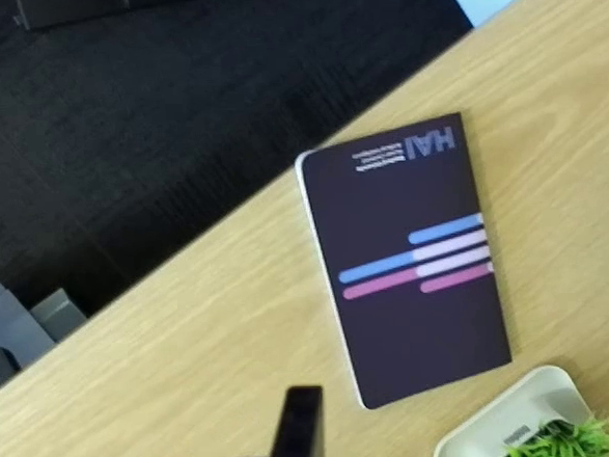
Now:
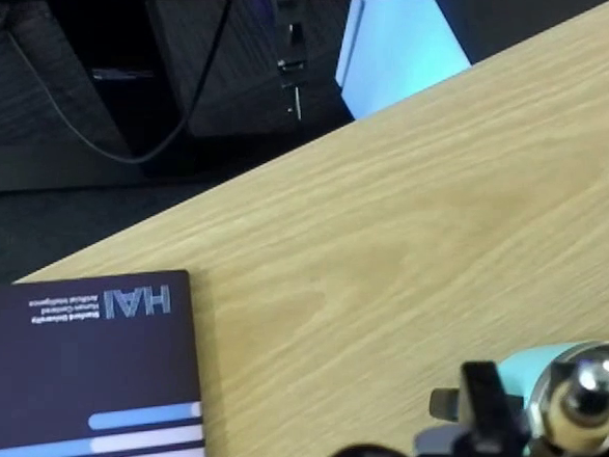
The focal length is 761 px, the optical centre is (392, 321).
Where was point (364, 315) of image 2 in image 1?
[585, 126]
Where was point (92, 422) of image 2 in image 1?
[411, 238]
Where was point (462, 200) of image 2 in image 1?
out of view
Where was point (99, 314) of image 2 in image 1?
[404, 157]
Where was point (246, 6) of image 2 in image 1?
out of view
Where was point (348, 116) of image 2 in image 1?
out of view
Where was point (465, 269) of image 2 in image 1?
out of view
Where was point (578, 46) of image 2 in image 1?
out of view
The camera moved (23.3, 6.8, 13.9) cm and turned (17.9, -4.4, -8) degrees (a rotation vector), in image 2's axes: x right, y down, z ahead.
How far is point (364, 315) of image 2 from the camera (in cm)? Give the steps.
Match in image 1: (585, 126)
Lens distortion: small
Corrected for the turn = (585, 126) rotated by (-17.9, 4.4, 8) degrees = (652, 398)
Disparity in x = 652 - 364 = 288 px
Pixels from centre = 652 - 392 = 260 px
Depth = (focal length * move right - pixels from centre * move ahead) / disparity = (761 * 23.3 - 260 * 13.9) / 288 = (17731.3 - 3614) / 288 = 14117.3 / 288 = 49.0 cm
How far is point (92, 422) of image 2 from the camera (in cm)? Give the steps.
Match in image 1: (411, 238)
Lens distortion: small
Corrected for the turn = (411, 238) rotated by (-17.9, 4.4, 8) degrees = (465, 486)
Disparity in x = 465 - 92 = 373 px
Pixels from centre = 465 - 392 = 73 px
Depth = (focal length * move right - pixels from centre * move ahead) / disparity = (761 * 23.3 - 73 * 13.9) / 373 = (17731.3 - 1014.7) / 373 = 16716.6 / 373 = 44.8 cm
